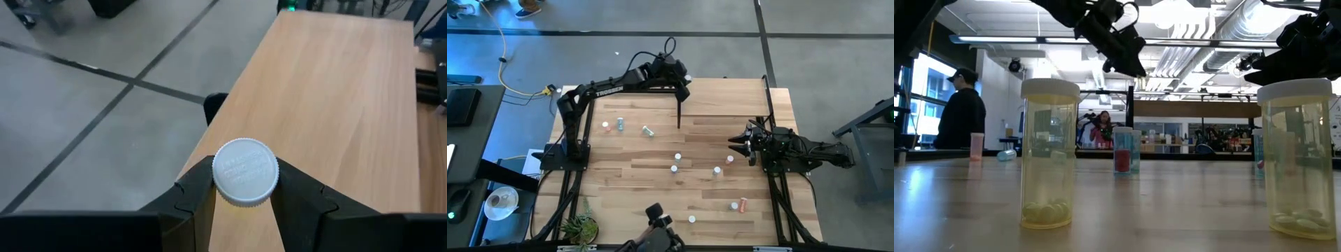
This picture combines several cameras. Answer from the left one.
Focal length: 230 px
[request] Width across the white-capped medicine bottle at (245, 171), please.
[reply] 2.6 centimetres
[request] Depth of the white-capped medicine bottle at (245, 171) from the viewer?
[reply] 8.7 centimetres
